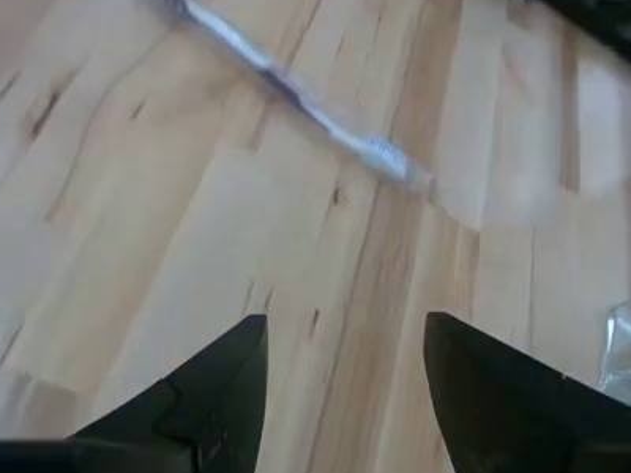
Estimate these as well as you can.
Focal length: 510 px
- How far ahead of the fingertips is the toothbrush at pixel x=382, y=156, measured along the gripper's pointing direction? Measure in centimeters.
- 22.0 cm.
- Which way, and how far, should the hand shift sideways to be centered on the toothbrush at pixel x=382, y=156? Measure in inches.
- 1.4 in to the right.
